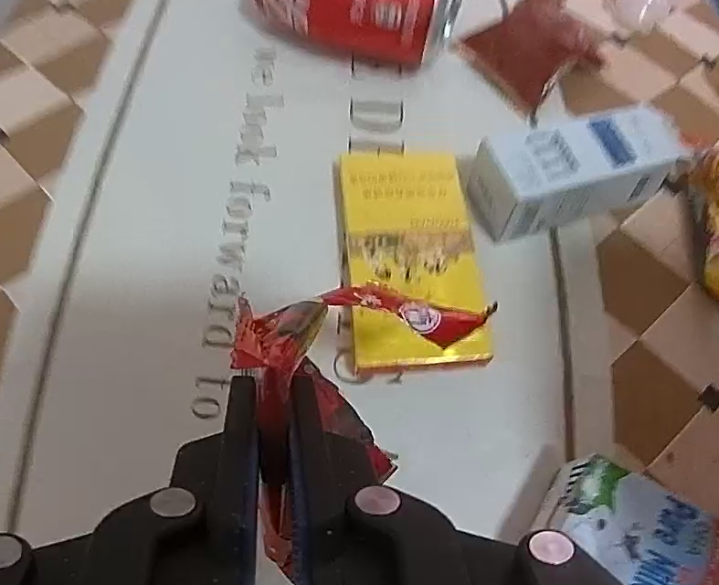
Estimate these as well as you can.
camera-to-milk carton at (648, 539) distance: 7 inches.
measured depth of point (269, 168): 10 inches.
camera-to-yellow packet at (410, 265) distance: 9 inches.
point (473, 279)/point (628, 541) farther from lens: Point (473, 279).
distant one of point (194, 570), point (93, 209): Point (93, 209).
point (533, 196) range from camera: 9 inches.
Distance (the yellow packet at (410, 265), the milk carton at (648, 539)): 6 inches.
